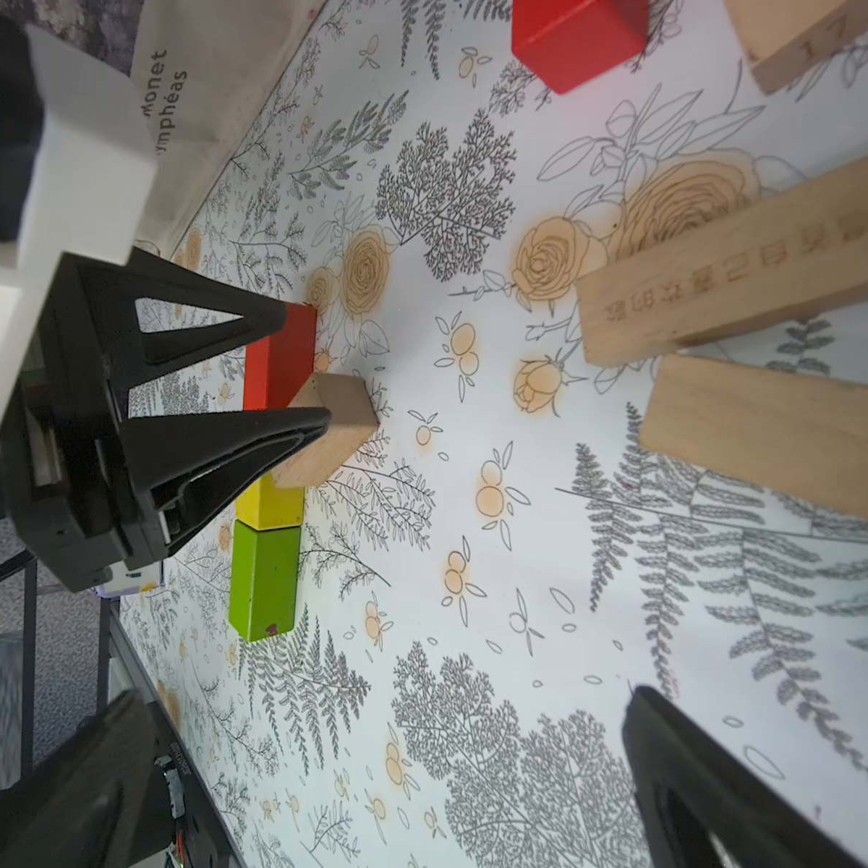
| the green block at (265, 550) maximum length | 6.1 cm |
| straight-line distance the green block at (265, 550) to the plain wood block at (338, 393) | 10.4 cm |
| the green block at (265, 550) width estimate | 3.9 cm |
